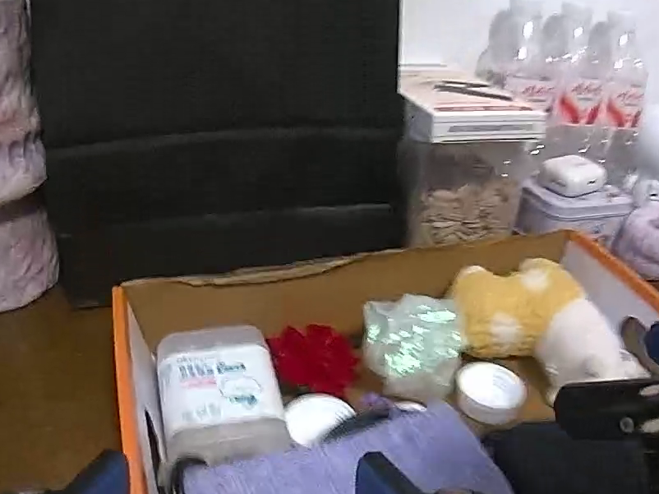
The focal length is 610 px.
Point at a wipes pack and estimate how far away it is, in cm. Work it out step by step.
Position in the image: (219, 382)
Opposite edges: (159, 402), (279, 386)
Size in pixels = sqrt((279 - 159)**2 + (402 - 386)**2) = 121 px
Real size ~ 6.3 cm
Depth = focal length * real size / size in pixels = 610 * 6.3 / 121 = 31.8 cm
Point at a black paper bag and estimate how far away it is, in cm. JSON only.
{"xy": [219, 55], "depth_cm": 38.3}
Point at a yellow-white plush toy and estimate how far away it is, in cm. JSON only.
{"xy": [530, 311], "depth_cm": 36.2}
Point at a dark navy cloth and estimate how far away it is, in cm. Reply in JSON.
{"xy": [564, 465], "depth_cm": 25.8}
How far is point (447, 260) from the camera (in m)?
0.39
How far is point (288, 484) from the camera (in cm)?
27.4
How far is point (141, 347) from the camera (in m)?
0.34
